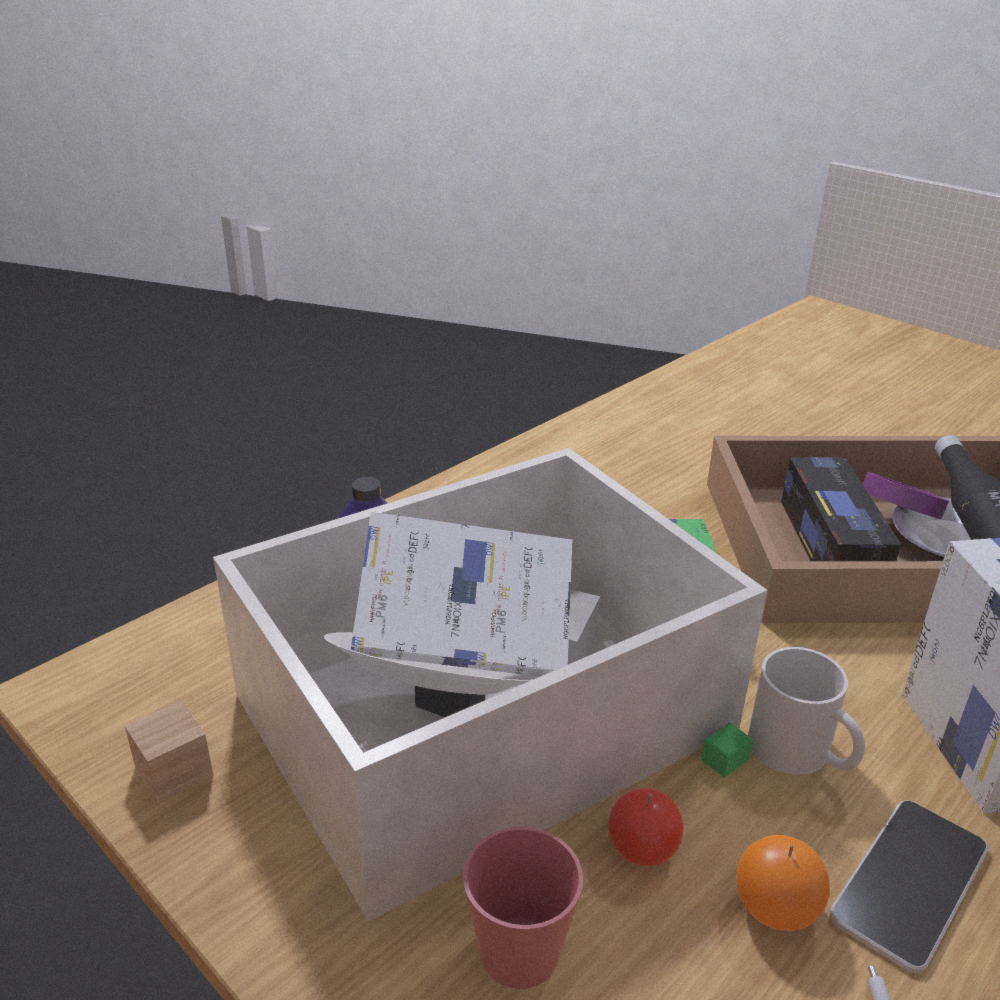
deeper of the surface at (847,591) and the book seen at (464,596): The surface at (847,591).
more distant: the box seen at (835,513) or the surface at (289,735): The box seen at (835,513).
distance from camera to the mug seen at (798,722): 886 millimetres.
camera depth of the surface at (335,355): 3341 millimetres.
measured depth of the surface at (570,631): 1004 millimetres.
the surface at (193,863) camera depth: 826 millimetres.
